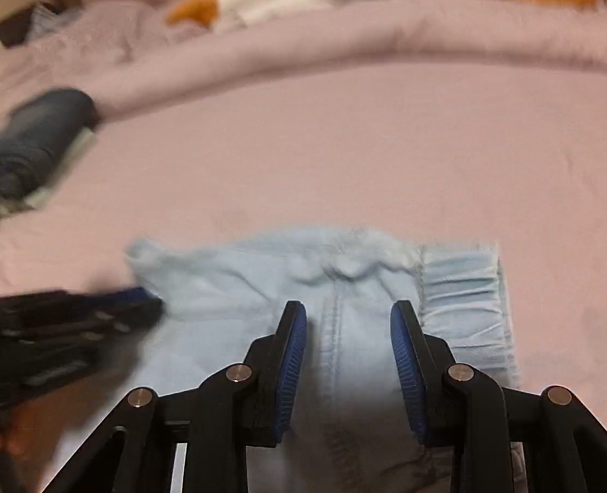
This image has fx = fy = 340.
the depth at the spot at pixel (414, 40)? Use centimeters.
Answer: 36.7 centimeters
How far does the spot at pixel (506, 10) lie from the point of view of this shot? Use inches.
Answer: 13.4 inches
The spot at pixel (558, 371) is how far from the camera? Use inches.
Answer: 4.9 inches
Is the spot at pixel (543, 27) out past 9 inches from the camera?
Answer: Yes
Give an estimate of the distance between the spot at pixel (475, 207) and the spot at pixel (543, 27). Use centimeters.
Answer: 37.5 centimeters
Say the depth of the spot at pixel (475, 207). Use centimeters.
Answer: 20.8 centimeters
